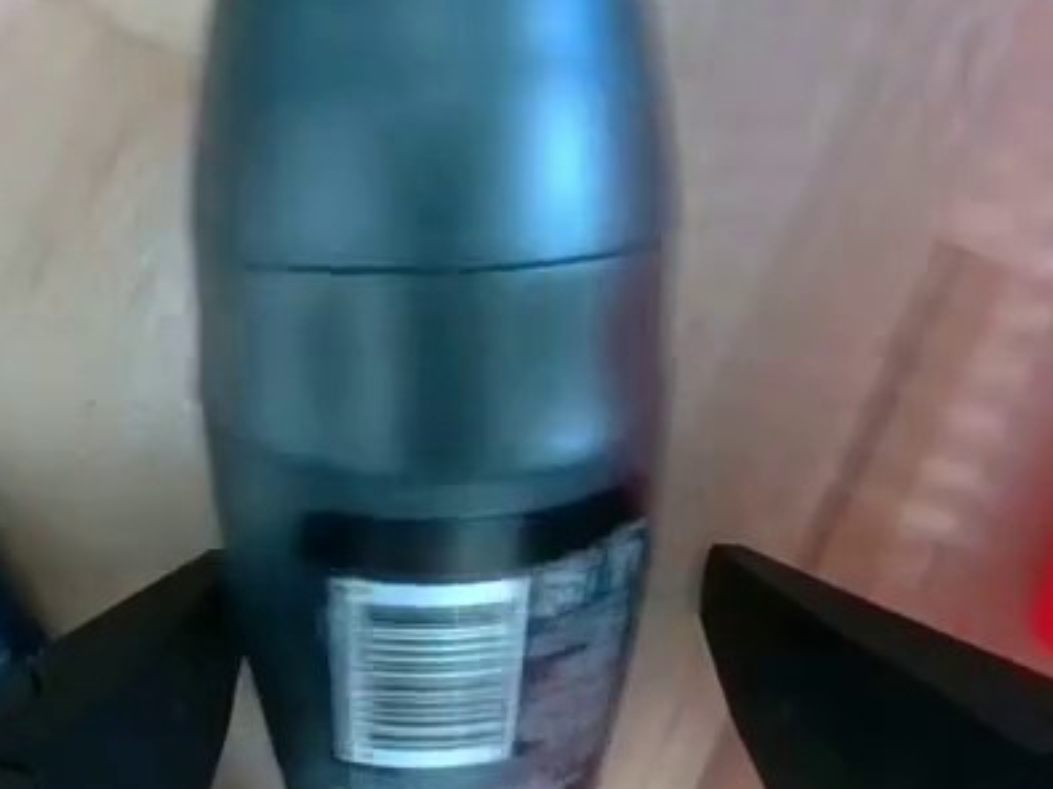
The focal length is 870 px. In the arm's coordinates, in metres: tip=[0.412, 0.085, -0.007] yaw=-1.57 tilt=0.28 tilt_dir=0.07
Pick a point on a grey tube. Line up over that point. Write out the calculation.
Grey tube: pixel (430, 430)
Spot straight below the gripper: (493, 596)
Offset right in the picture ≈ -0.009 m
Offset up in the picture ≈ 0.022 m
Picture right, in the arm's axes = (cos(yaw), sin(yaw)) = (cos(-1.57), sin(-1.57)) = (0.001, -1.000)
Picture up, in the arm's axes = (-sin(yaw), cos(yaw)) = (1.000, 0.001)
Move = offset right × picture right + offset up × picture up = -0.009 × (0.001, -1.000) + 0.022 × (1.000, 0.001) = (0.022, 0.009) m
New position = tip + move = (0.412, 0.085) + (0.022, 0.009) = (0.434, 0.094) m
Length of the move = √(0.022² + 0.009²) = 0.024 m
Lined up before moving (within 0.02 m)? 0.024 ≥ 0.02, so no
